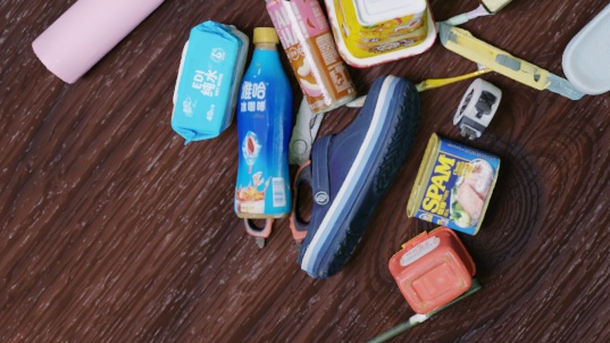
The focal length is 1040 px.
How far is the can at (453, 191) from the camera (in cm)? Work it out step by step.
Edge pixels: (466, 145), (439, 225)
Physical size ≈ 9.9 cm
Size in pixels = √((466 − 439)² + (225 − 145)²) = 84 px
Depth = focal length × physical size ÷ size in pixels = 1040 × 9.9 ÷ 84 = 122.6 cm
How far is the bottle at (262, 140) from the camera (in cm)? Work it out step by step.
Edge pixels: (266, 42), (261, 217)
Physical size ≈ 20.2 cm
Size in pixels = √((266 − 261)² + (217 − 42)²) = 175 px
Depth = focal length × physical size ÷ size in pixels = 1040 × 20.2 ÷ 175 = 120.0 cm
